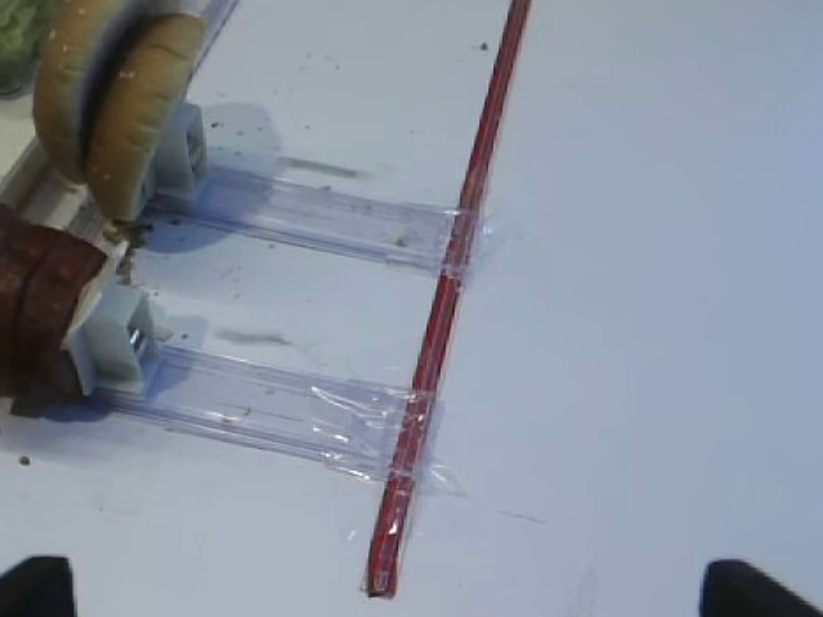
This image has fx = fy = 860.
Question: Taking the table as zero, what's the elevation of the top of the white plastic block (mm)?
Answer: 56 mm

